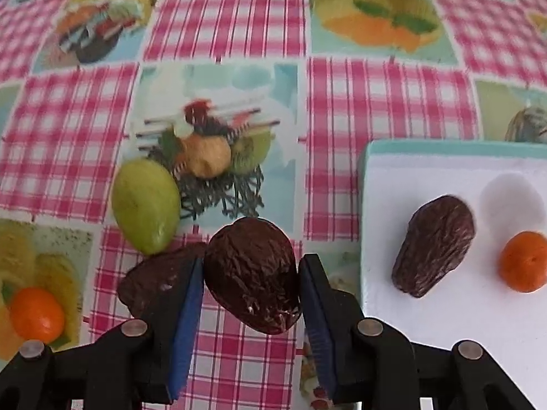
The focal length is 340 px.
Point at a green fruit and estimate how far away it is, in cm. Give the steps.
Pixel: (144, 189)
Edges: (145, 159), (145, 254)
Size in the image = 254 - 159 = 95 px
True size: about 5.1 cm
Depth = focal length * true size / size in the image = 340 * 5.1 / 95 = 18.3 cm
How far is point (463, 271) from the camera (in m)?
0.165
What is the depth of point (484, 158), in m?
0.176
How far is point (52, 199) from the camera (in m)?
0.213
